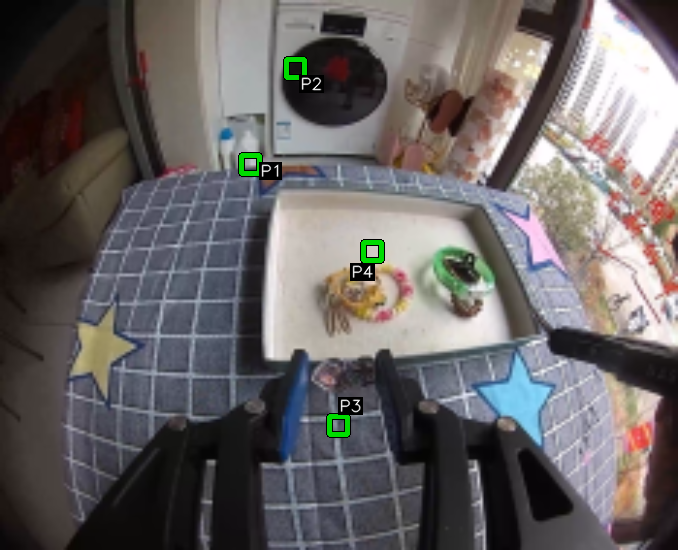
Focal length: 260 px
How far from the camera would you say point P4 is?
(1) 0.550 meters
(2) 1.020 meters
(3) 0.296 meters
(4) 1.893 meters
3
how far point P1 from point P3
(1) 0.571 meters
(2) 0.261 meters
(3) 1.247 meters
3
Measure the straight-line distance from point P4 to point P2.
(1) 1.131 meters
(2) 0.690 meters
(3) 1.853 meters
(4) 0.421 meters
1
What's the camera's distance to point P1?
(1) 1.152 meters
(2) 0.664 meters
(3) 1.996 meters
1
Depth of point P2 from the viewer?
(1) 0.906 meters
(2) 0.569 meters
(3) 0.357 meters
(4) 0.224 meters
1
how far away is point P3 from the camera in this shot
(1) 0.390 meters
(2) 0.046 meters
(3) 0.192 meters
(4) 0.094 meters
3
